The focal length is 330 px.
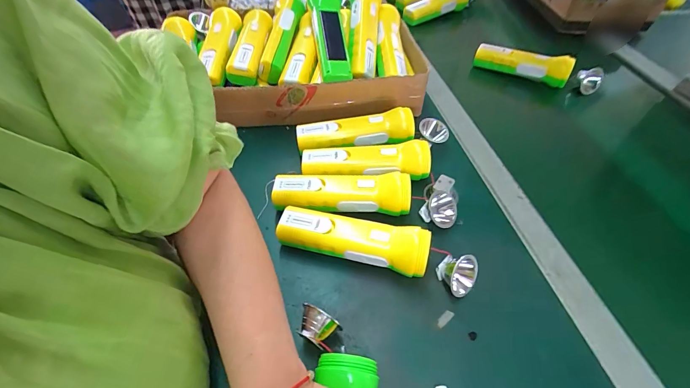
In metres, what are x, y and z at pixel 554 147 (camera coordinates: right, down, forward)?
(0.512, -0.113, 0.810)

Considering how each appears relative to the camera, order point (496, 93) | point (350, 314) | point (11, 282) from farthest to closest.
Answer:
point (496, 93) → point (350, 314) → point (11, 282)

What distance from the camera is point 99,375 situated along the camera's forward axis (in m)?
0.177

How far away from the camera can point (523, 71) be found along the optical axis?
0.642 metres

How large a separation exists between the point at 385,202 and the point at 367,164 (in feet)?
0.219

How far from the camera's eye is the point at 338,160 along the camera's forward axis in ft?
1.419

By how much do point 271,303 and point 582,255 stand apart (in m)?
0.998

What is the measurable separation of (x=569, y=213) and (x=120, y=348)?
1.038 metres

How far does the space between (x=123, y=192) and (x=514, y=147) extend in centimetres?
86.7

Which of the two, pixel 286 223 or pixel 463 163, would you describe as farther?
pixel 463 163

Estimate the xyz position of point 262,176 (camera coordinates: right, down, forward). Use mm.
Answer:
(-113, -23, 454)

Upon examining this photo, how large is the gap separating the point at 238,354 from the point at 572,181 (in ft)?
3.022

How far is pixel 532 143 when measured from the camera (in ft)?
2.672

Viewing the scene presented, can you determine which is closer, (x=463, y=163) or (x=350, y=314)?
(x=350, y=314)

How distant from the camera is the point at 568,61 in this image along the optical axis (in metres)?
0.602

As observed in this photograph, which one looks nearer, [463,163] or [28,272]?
[28,272]

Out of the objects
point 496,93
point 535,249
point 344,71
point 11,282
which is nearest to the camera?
point 11,282

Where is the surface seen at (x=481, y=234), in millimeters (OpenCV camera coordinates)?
(163, 48, 398)

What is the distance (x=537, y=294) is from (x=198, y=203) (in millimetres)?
347

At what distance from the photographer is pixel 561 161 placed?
0.831 metres

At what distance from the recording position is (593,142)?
77.7 cm

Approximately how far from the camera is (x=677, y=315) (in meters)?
0.851

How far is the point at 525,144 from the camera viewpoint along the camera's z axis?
82.6cm
